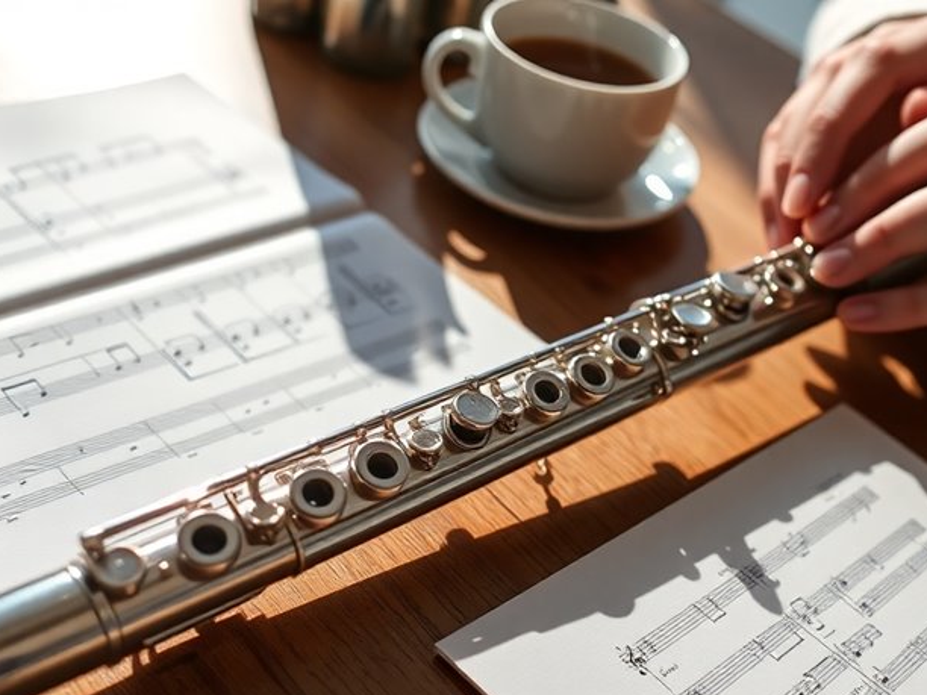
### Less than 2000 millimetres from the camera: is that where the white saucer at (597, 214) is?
Yes

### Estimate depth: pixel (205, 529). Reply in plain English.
The camera depth at pixel (205, 529) is 622 millimetres.

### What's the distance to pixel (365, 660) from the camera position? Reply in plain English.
The photo places pixel (365, 660) at a depth of 654 millimetres.

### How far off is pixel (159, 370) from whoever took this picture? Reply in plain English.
The camera is separated from pixel (159, 370) by 721 millimetres.

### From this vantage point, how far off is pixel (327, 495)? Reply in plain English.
Pixel (327, 495) lies at roughly 649 millimetres from the camera.

